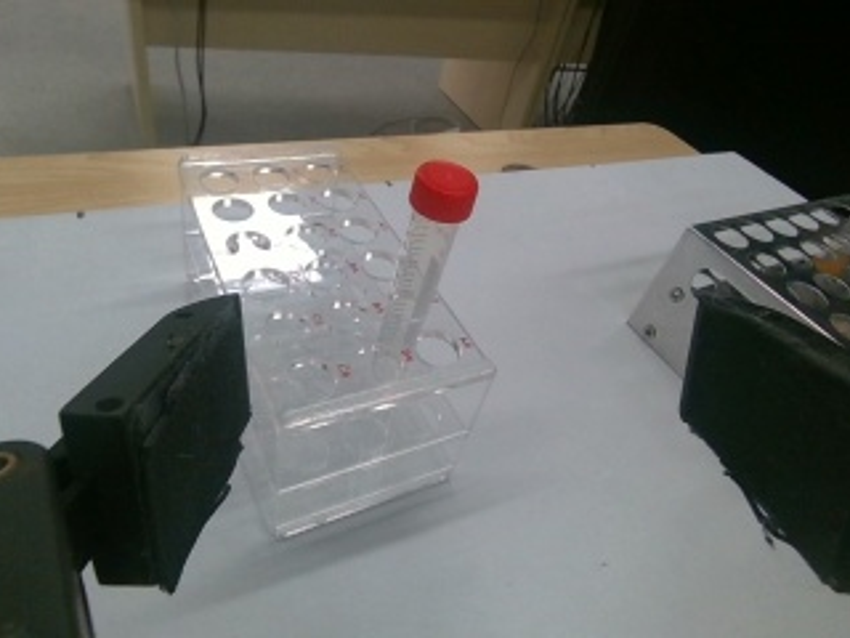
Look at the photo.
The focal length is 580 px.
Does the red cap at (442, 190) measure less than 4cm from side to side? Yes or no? Yes.
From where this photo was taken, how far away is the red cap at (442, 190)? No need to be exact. 18cm.
